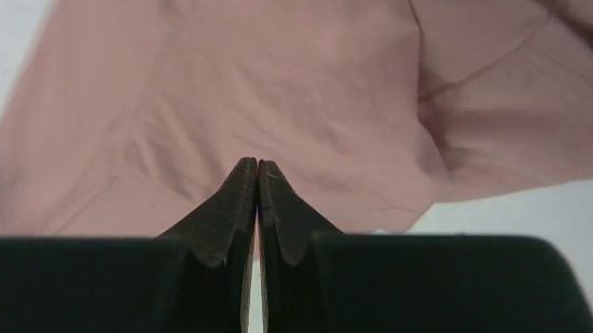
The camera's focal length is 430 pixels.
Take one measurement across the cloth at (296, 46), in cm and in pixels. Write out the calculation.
True span ≈ 30.2 cm
Opposite edges: (37, 46), (590, 46)
Span in pixels = 590 - 37 = 553 px
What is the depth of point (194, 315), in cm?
3.9
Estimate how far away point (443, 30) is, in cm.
17.9
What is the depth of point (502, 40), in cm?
17.2
